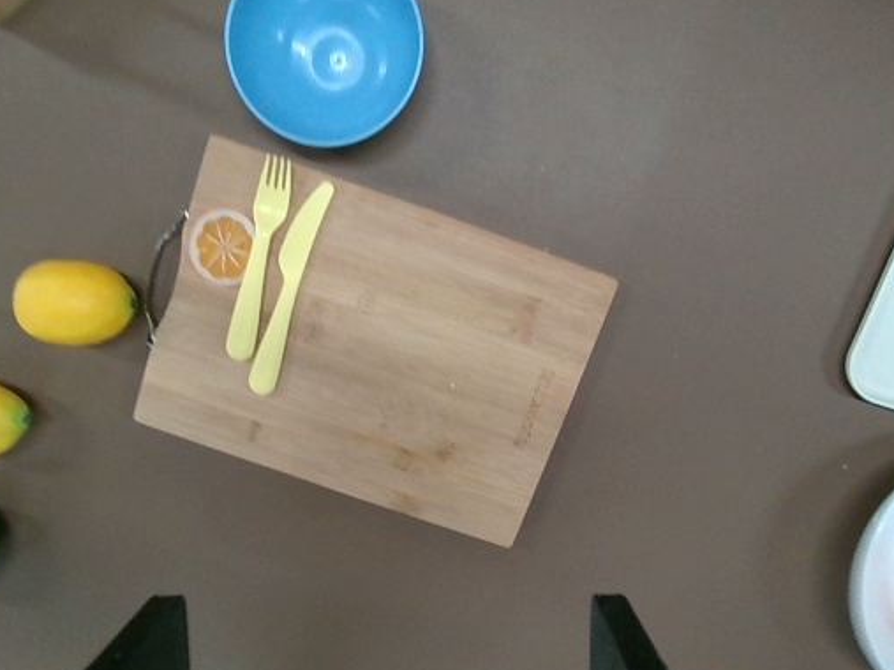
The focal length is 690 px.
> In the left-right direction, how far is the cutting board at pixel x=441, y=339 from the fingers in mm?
right 15 mm
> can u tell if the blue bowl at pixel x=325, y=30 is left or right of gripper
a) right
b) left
b
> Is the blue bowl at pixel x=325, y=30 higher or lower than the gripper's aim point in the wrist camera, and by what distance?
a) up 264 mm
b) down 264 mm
a
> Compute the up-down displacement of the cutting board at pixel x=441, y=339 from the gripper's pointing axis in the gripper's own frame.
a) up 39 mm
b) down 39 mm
a
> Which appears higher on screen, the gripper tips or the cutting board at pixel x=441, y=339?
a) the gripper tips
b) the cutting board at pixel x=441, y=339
b
